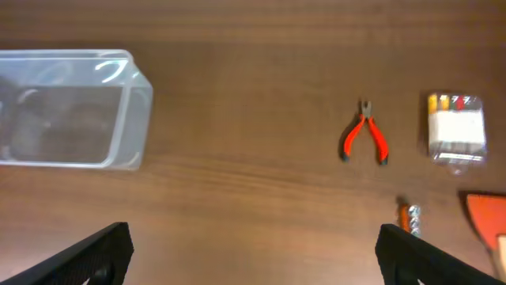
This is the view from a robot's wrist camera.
Prompt: Would the orange-and-black pliers located at (366, 106) need to be moved right to sit directly in line with the unmoving gripper?
Response: Nope.

Prompt: Is the hand placed to the left of the orange scraper located at (485, 204)?
Response: Yep.

Prompt: Toward the orange-and-black pliers located at (366, 106) in the image: is the orange scraper located at (485, 204) moved up or down?
Response: Up.

